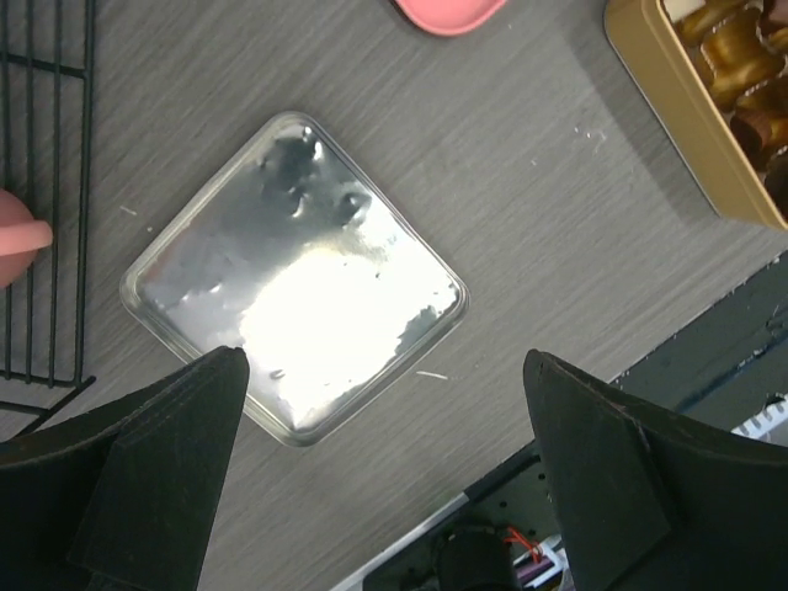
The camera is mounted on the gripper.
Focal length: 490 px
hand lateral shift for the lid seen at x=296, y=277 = 65 millimeters to the left.
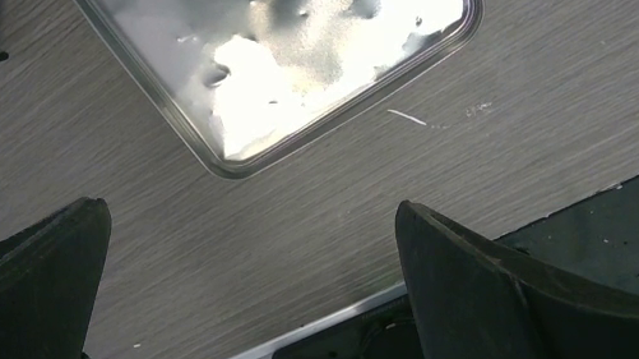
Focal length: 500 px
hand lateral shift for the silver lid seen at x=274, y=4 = 12 millimeters to the right.
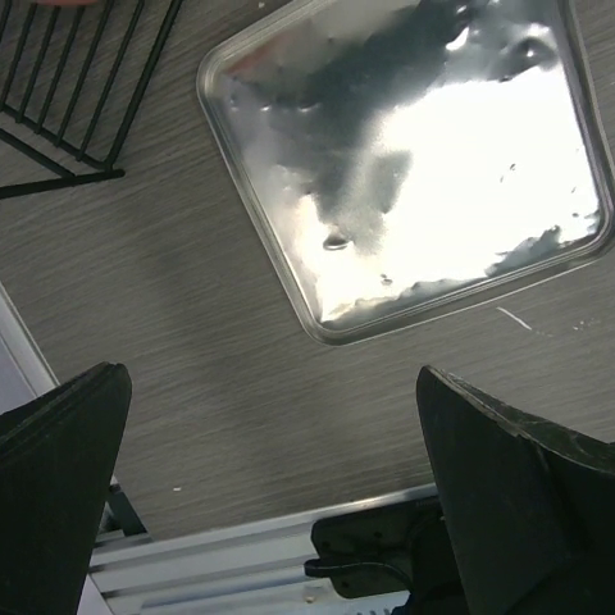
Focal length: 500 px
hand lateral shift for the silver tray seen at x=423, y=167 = 82 millimeters to the right.
